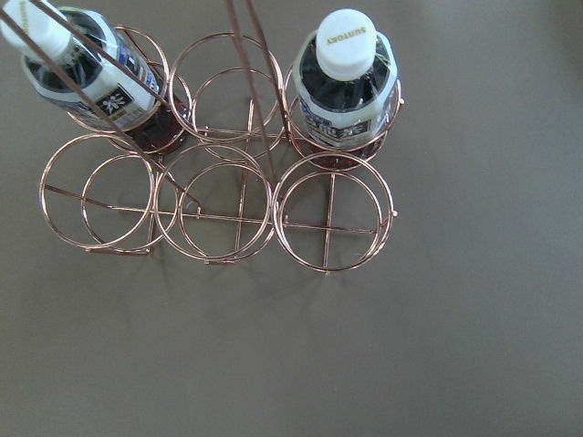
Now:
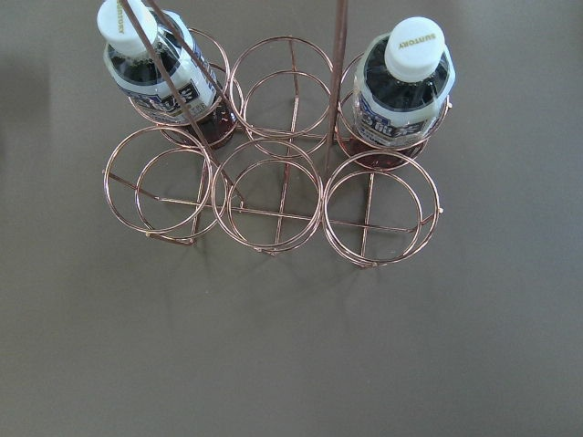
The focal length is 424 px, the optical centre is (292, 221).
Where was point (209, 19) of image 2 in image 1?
[157, 15]
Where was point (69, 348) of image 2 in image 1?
[24, 368]
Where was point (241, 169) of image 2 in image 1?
[193, 174]
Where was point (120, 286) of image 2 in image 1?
[75, 300]
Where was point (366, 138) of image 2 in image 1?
[315, 138]
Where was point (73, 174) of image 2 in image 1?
[19, 185]
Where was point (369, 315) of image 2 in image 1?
[334, 319]
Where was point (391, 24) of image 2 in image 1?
hidden
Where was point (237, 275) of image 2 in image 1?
[197, 284]
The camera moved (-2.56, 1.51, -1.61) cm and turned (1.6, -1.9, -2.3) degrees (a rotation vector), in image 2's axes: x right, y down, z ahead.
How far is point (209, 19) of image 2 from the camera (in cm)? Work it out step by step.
Match in image 1: (157, 15)
Lens distortion: small
Without the rotation = (157, 15) rotated by (-1.6, 1.9, 2.3) degrees = (182, 26)
Shift in x = 182 - 209 = -27 px
Pixels from centre = 182 - 292 = -110 px
Depth = (focal length * move right - pixels from centre * move ahead) / shift = (424 * (-2.56) - (-110) * (-1.61)) / (-27) = (-1085.44 - 177.1) / (-27) = -1262.54 / (-27) = 46.8 cm
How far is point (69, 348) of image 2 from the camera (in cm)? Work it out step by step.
Match in image 1: (24, 368)
Lens distortion: small
Without the rotation = (24, 368) rotated by (-1.6, 1.9, 2.3) degrees = (35, 368)
Shift in x = 35 - 69 = -34 px
Pixels from centre = 35 - 292 = -257 px
Depth = (focal length * move right - pixels from centre * move ahead) / shift = (424 * (-2.56) - (-257) * (-1.61)) / (-34) = (-1085.44 - 413.77) / (-34) = -1499.21 / (-34) = 44.1 cm
